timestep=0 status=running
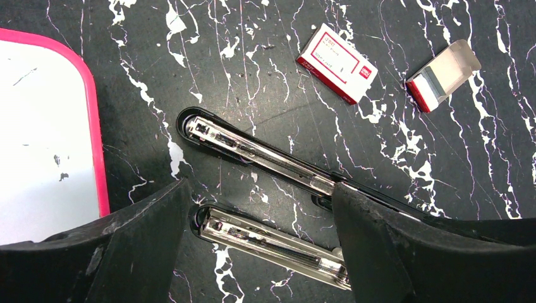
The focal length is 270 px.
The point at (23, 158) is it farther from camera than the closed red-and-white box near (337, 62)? No.
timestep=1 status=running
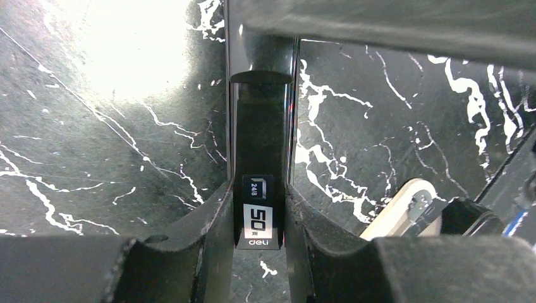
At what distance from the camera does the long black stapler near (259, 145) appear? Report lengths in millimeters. 114 mm.
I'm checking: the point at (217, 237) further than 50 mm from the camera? Yes.
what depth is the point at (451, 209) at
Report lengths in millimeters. 186 mm.
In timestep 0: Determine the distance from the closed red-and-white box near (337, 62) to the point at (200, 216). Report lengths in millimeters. 179 mm.
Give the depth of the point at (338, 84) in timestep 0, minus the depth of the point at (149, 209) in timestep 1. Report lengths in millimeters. 97 mm.
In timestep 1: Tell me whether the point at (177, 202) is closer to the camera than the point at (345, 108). Yes.
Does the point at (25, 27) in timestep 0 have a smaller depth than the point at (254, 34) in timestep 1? No.
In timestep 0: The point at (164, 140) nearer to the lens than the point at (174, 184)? No.
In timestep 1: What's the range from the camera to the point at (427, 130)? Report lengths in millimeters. 219 mm.
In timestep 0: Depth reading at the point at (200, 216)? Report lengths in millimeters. 222 mm.
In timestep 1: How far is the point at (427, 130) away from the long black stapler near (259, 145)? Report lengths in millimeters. 171 mm.
